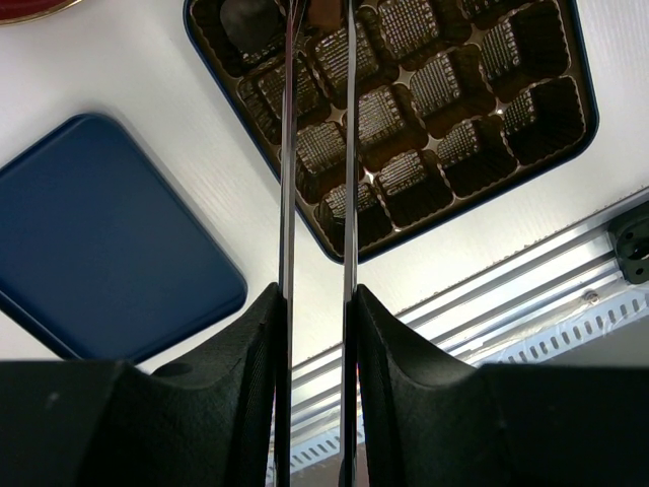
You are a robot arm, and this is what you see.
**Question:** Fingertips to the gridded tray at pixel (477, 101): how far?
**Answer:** 17.2cm

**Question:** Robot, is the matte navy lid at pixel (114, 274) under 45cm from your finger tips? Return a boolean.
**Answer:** true

